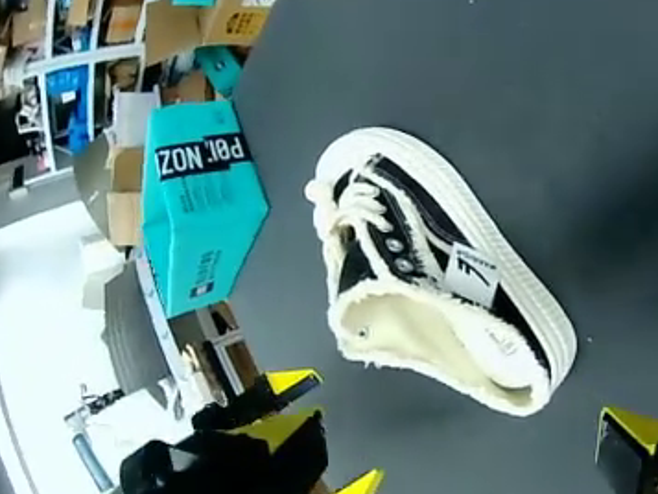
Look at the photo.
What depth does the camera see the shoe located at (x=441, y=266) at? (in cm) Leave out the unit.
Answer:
23.5
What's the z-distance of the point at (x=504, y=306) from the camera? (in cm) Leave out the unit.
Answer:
22.5
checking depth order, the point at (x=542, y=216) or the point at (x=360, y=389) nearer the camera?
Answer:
point at (x=542, y=216)
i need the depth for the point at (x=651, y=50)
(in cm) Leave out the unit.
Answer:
13.8
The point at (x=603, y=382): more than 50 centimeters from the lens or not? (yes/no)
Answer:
no
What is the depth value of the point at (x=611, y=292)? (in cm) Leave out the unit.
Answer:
19.1
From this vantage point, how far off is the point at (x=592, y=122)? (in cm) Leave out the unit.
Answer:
18.1
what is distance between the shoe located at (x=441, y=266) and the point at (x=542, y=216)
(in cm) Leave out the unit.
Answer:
7.6
